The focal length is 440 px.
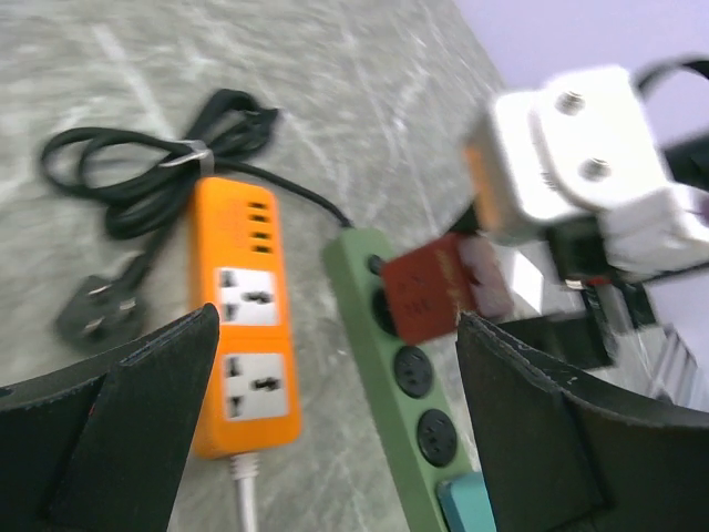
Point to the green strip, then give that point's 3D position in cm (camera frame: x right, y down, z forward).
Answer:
[404, 399], at (3.4, 8.6, 28.4)

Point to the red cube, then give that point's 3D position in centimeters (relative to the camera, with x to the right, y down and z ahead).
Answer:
(427, 290), at (4.5, 1.3, 26.3)

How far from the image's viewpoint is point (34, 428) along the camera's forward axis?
0.216 ft

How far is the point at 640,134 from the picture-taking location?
4.59 inches

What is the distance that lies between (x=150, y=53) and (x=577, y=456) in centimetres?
36.3

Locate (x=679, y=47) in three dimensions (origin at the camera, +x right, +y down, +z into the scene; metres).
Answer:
(0.459, -0.312, 0.604)

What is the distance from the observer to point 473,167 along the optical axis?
0.448 feet

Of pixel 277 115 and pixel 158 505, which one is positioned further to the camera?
pixel 277 115

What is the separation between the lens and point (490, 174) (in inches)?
5.02

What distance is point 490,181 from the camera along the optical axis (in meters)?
0.128

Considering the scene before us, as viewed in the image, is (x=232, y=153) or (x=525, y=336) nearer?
(x=525, y=336)

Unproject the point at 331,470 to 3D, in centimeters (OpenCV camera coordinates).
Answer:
(-1.3, 12.4, 26.4)

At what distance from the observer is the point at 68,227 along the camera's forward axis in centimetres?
23.4

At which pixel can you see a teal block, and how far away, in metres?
[476,504], 0.243 metres

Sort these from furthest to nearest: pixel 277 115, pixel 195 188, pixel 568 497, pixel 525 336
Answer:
pixel 277 115 → pixel 195 188 → pixel 525 336 → pixel 568 497

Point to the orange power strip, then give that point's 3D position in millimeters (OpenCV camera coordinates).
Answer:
(244, 321), at (-60, 29, 238)

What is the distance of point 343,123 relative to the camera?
41.9cm

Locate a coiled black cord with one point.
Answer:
(151,208)

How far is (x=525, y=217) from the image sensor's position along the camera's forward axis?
11.7 cm

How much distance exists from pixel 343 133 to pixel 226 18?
0.472 ft

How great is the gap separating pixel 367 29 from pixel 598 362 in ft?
1.644

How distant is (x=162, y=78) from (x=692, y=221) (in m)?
0.333
